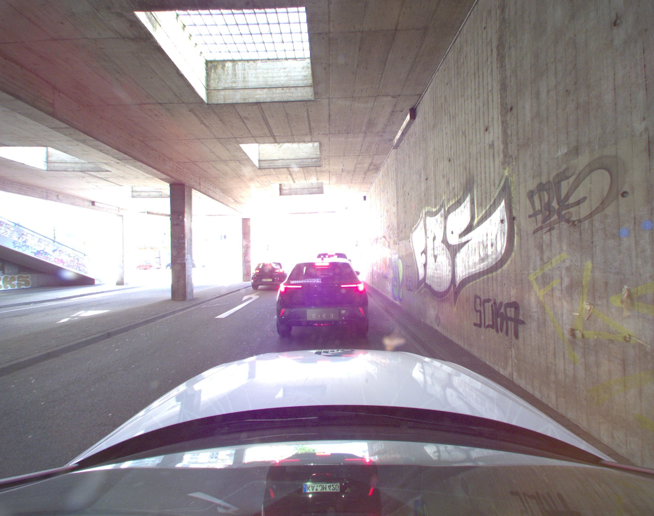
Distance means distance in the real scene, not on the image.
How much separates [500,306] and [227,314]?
6.29 meters

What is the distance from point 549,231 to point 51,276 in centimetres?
2274

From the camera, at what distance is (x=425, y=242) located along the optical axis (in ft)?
17.2

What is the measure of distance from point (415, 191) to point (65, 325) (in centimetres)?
846

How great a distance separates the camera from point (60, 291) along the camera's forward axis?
1262 cm

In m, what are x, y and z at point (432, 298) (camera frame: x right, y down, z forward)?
(2.04, 0.85, 4.97)

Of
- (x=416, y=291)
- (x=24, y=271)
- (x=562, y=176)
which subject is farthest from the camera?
(x=24, y=271)

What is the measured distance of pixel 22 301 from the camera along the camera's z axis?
33.0 feet

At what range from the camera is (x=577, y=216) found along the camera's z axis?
2.03 metres

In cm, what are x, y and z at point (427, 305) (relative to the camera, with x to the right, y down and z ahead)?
(203, 102, 519)

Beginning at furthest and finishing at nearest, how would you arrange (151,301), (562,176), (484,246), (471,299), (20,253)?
(20,253) > (151,301) > (471,299) > (484,246) > (562,176)

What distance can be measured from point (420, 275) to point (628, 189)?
3.98 meters

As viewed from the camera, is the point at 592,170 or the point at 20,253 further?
the point at 20,253

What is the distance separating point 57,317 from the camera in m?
6.81

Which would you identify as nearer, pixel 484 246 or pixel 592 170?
pixel 592 170

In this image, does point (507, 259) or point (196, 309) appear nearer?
point (507, 259)

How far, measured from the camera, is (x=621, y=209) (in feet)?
5.68

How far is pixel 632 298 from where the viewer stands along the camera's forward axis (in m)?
1.66

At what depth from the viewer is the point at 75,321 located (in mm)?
5771

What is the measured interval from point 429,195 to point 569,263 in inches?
124

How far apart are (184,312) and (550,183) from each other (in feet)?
26.8

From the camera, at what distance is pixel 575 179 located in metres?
2.04

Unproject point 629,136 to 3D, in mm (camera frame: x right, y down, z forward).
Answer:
(2019, -805, 1660)
